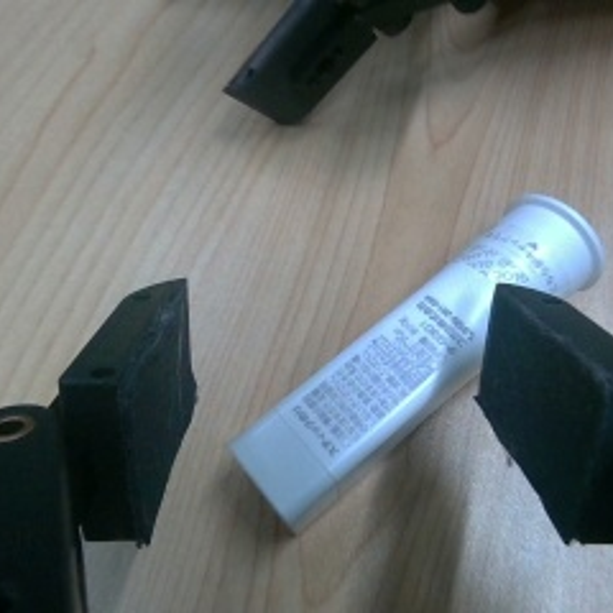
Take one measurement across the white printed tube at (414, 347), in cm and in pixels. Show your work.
Physical span ≈ 2.1 cm
Edges: (386, 314), (452, 392)
Span in the image = √((452 - 386)² + (392 - 314)²) = 102 px
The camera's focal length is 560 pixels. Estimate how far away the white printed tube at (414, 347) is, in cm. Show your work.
Depth = focal length × physical span / span in the image = 560 × 2.1 / 102 = 11.5 cm
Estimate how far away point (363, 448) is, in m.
0.105
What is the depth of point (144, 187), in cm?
16.6
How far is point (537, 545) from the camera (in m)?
0.112
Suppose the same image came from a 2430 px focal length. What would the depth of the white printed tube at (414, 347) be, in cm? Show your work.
Depth = focal length × physical span / span in the image = 2430 × 2.1 / 102 = 50.0 cm
